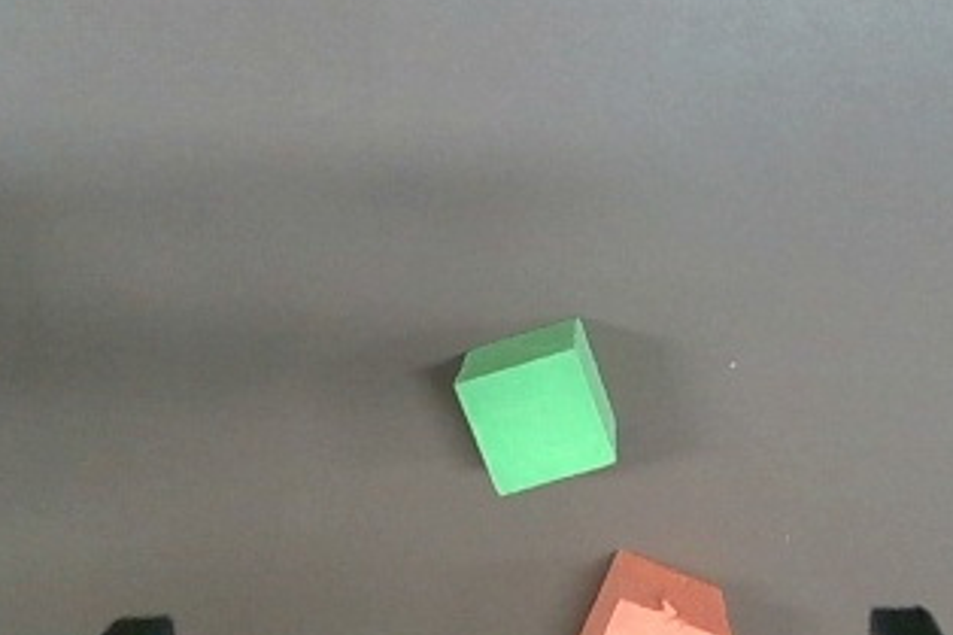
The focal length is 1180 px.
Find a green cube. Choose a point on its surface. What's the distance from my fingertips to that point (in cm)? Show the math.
Where the fingertips would meet: at (527, 627), depth ~ 16.4 cm
Green cube: at (532, 399), depth ~ 55.0 cm
Ahead = object depth - fingertip depth = 55.0 - 16.4 = 38.6 cm
Right of the fingertips ~ -2.3 cm
Down from the fingertips ~ 3.4 cm
Distance = sqrt(ahead**2 + right**2 + down**2) = sqrt(38.6**2 + (-2.3)**2 + 3.4**2) = 38.8 cm
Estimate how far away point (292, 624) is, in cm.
63.0
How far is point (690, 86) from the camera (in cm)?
59.0
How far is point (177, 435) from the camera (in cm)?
61.5
